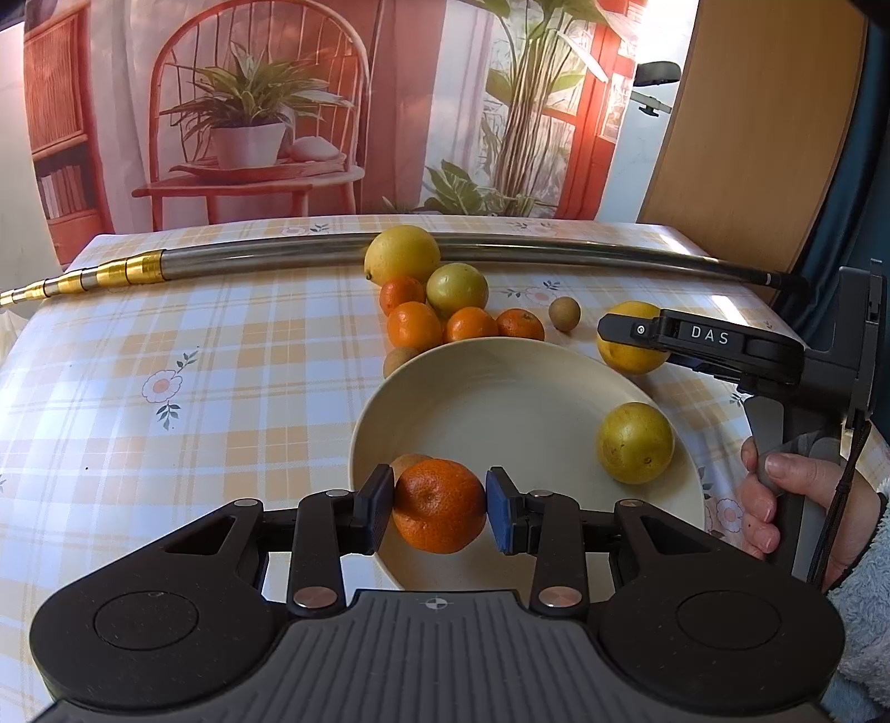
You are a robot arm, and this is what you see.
Would lifting the lemon straight up in the picture leave it on the right side of the image? Answer: yes
If the orange mandarin at 440,514 gets picked up only if it is not farther from the camera than the yellow-green citrus at 634,443, does the orange mandarin at 440,514 get picked up? Answer: yes
In a depth map where nearer surfaces are rendered brighter, which of the lemon or the orange mandarin at 440,514 would appear darker? Answer: the lemon
The lemon never gets reached by a sideways scan starting at the image centre if the scan goes which way, right or left? Answer: left
Suppose the frame were flipped horizontally; would the big yellow citrus at 400,255 then be rightward of the yellow-green citrus at 634,443? Answer: yes
